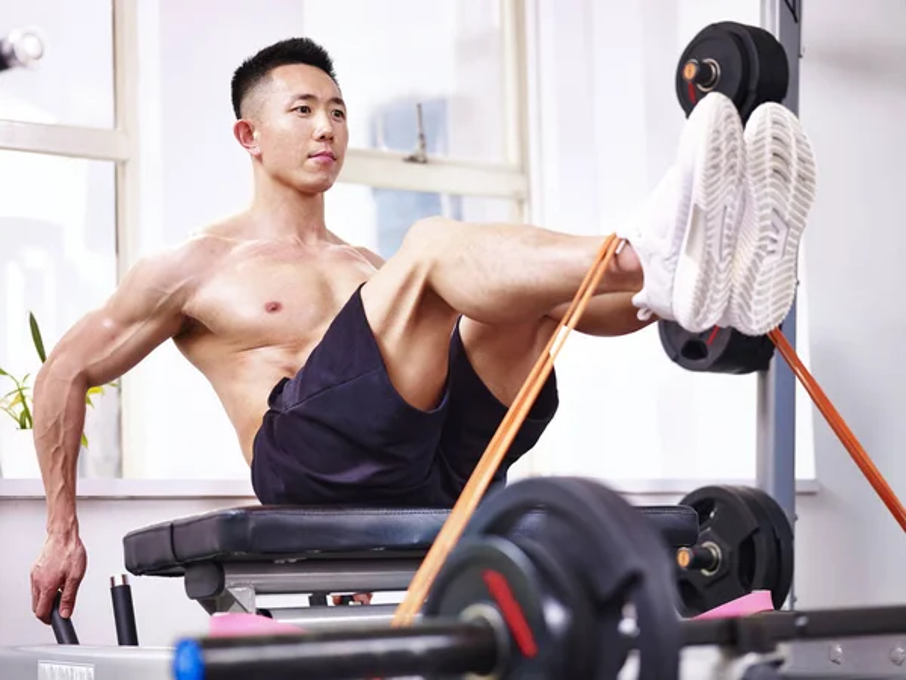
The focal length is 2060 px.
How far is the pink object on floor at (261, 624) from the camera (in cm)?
231.2
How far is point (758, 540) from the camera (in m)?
3.168
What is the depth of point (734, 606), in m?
2.491
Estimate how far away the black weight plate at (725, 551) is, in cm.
323.8
